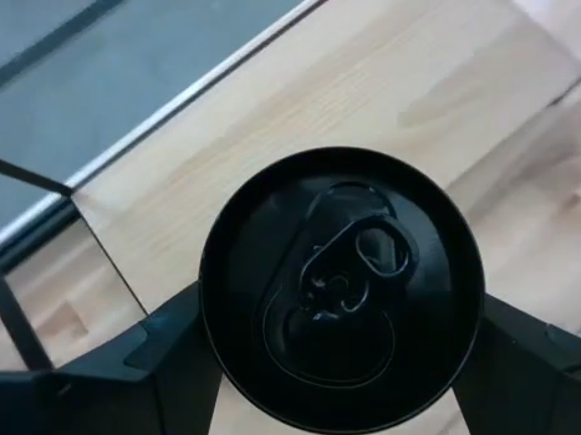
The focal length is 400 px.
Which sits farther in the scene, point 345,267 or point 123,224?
point 123,224

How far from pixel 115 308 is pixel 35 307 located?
0.258 feet

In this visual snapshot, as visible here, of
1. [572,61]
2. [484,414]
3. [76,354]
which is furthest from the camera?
[76,354]

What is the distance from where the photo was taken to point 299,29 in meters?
0.359

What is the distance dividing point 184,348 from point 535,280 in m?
0.352

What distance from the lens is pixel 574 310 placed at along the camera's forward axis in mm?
330

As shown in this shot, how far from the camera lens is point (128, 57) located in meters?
1.369

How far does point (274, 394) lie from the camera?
0.083 metres

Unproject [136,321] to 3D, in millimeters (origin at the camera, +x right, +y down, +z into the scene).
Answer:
(-140, 94, 363)

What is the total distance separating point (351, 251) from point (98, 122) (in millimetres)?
1434

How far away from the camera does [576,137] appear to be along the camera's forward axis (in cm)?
36.0

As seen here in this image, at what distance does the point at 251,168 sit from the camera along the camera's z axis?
33.5 centimetres

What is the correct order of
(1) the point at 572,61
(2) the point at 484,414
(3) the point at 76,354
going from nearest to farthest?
1. (2) the point at 484,414
2. (1) the point at 572,61
3. (3) the point at 76,354

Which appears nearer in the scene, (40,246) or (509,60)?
(509,60)

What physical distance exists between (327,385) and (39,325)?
1.242 ft

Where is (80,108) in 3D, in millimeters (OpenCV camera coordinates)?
(-703, -364, 1344)

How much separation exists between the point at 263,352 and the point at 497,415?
0.048 metres

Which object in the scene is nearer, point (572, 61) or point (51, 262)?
point (572, 61)

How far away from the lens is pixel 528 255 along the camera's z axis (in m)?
0.343

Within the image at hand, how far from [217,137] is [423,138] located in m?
0.172

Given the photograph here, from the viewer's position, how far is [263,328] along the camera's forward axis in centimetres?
8.9

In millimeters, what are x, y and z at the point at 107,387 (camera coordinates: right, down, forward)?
(-22, 20, 47)

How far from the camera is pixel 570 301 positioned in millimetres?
332
